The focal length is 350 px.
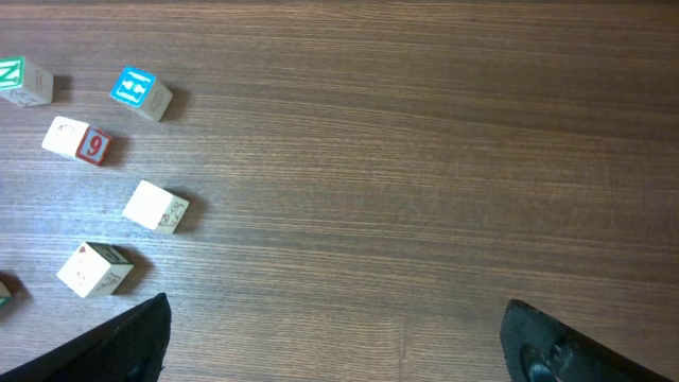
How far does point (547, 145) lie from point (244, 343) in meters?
0.298

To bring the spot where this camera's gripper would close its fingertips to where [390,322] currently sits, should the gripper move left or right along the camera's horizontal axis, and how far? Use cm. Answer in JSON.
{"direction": "right", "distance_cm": 4.2}

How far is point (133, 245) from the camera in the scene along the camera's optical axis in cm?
28.5

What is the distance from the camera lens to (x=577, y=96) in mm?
304

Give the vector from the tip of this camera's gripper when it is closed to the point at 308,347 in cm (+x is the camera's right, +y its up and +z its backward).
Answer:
(-2.1, -8.5, -16.6)

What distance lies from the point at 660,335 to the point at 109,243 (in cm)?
43.7

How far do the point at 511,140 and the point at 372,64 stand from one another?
0.141 m

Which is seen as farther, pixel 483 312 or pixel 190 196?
pixel 190 196

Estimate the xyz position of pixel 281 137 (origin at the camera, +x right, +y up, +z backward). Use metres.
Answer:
(-0.048, 0.046, -0.304)

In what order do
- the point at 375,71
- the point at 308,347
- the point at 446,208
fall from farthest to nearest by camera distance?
the point at 375,71 → the point at 446,208 → the point at 308,347

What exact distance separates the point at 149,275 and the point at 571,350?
29.2 cm

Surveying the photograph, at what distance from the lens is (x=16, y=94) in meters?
0.300

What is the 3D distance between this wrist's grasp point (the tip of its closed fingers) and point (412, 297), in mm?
189

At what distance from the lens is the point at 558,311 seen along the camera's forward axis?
0.857 feet

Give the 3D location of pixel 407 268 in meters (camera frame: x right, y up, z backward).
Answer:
(0.057, -0.063, -0.273)

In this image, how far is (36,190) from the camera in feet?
0.982

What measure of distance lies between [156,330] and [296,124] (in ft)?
0.781

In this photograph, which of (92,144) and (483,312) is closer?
(483,312)

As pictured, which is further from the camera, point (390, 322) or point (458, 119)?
point (458, 119)

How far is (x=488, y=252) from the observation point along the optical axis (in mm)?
274

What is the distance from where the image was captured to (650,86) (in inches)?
11.98

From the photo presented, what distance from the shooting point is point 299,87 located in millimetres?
315

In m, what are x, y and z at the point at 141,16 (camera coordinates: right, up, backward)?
(-0.195, 0.173, -0.341)

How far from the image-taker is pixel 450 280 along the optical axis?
26.9cm

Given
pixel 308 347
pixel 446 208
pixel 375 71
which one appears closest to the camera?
pixel 308 347

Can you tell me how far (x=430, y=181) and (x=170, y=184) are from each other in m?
0.223

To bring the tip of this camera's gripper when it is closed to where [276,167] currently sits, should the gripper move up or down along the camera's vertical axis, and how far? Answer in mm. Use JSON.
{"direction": "up", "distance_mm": 54}
